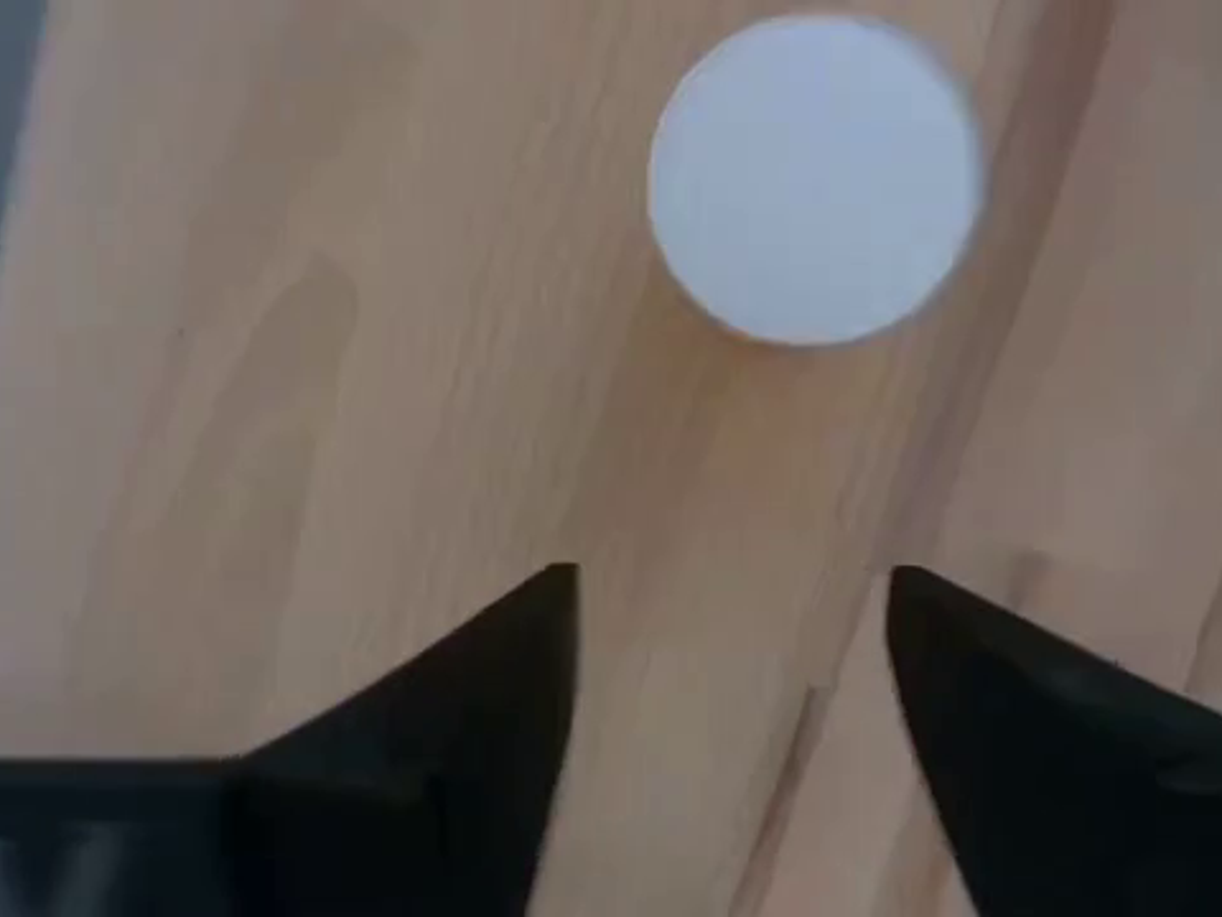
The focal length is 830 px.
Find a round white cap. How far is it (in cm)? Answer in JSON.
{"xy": [813, 177], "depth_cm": 9.9}
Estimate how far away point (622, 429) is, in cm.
18.1
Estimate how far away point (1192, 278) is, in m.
0.316
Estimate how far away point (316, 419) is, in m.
0.181
